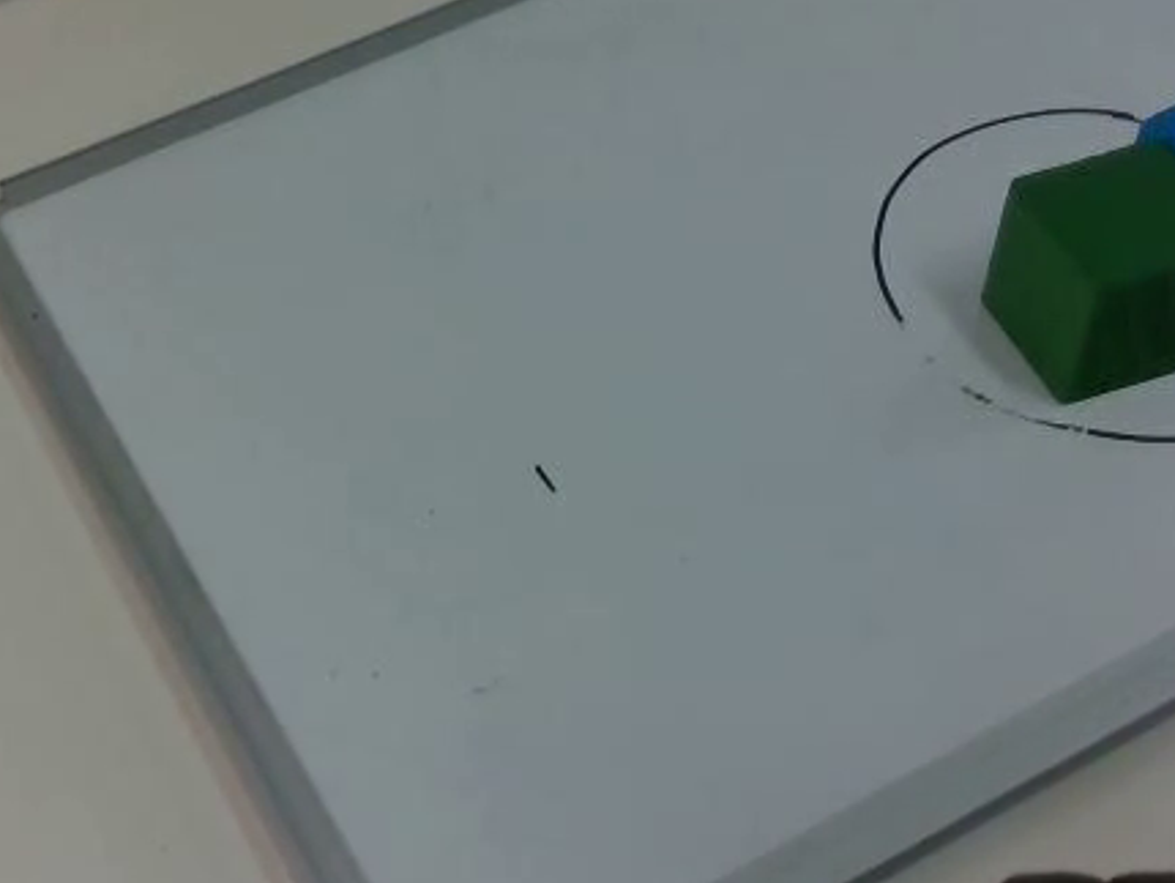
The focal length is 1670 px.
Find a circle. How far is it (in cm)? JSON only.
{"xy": [941, 206], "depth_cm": 57.0}
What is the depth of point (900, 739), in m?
0.442
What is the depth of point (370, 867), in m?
0.434
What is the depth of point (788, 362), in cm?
53.2
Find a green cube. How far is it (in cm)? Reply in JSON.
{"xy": [1118, 272], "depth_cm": 47.2}
